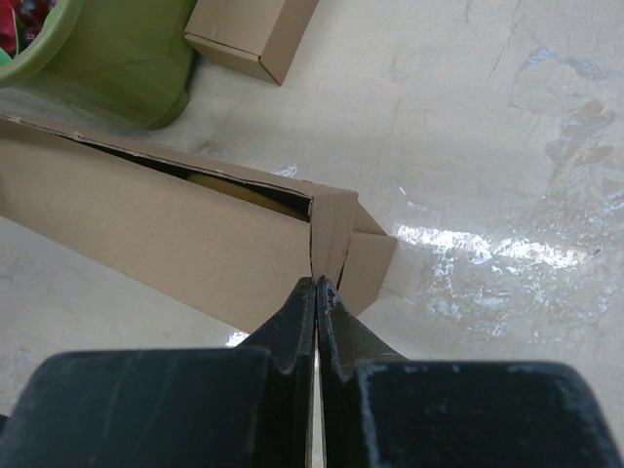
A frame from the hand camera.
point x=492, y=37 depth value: 33.6 centimeters
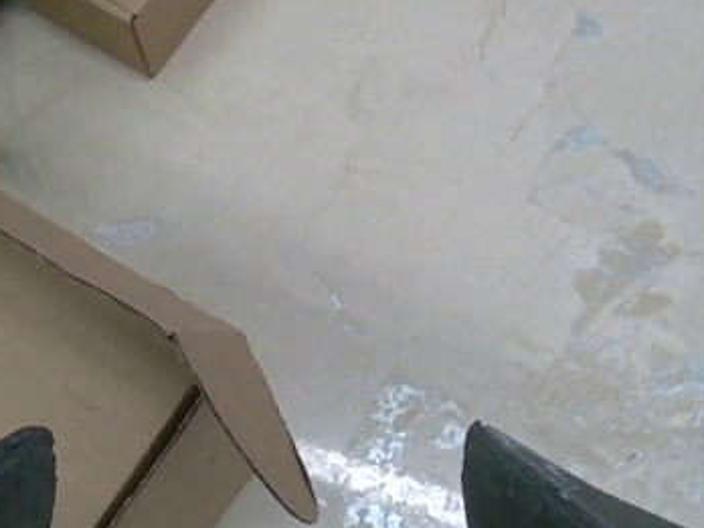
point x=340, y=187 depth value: 43.2 centimeters
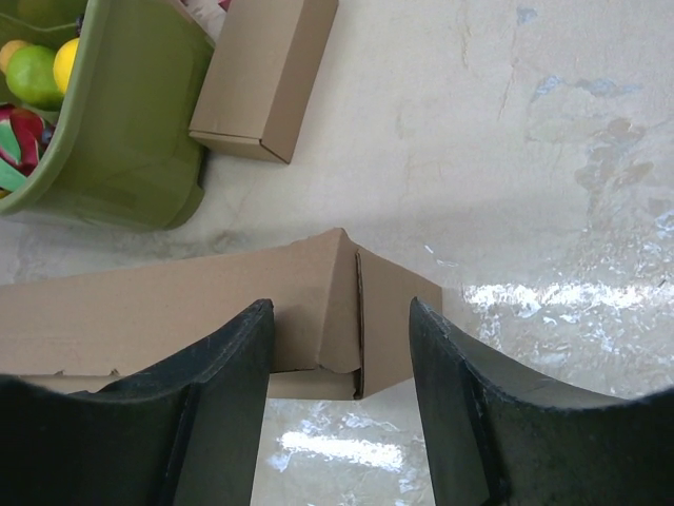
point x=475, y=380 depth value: 7.9 centimeters
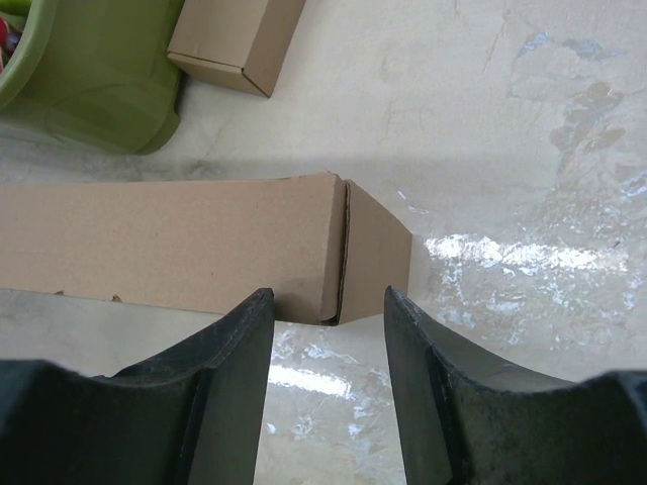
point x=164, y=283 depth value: 17.3 centimeters
